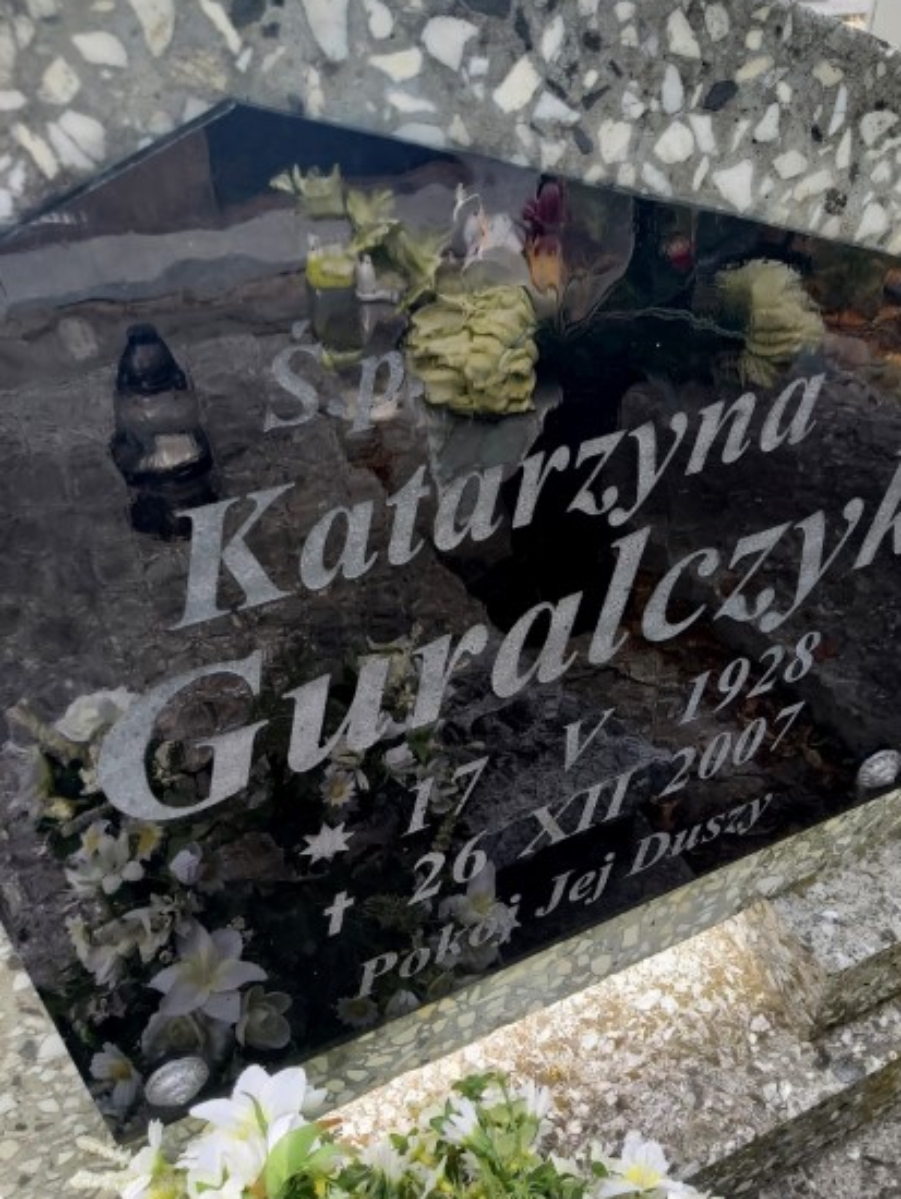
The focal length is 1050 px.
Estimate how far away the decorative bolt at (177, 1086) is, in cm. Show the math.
Endpoints: (146, 1083), (206, 1083)
Physical size ~ 2.8 cm
Size in the image = 206 - 146 = 60 px
Distance from the camera = focal length * physical size / size in the image = 1050 * 2.8 / 60 = 49.0 cm
